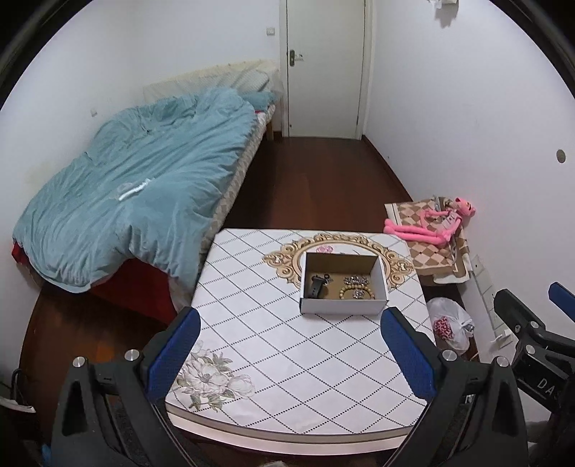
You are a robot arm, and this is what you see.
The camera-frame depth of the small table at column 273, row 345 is 42 cm.
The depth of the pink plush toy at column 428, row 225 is 98 cm.
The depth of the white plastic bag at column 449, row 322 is 67 cm.
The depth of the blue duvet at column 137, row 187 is 51 cm.
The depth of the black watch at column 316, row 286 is 45 cm.
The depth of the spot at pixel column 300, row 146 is 216 cm.
